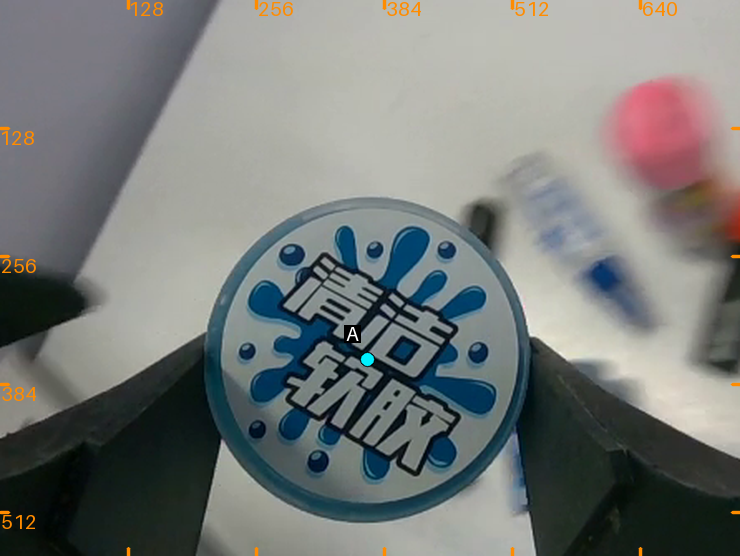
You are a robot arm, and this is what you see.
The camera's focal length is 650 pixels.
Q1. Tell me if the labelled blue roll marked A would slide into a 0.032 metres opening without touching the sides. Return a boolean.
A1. False

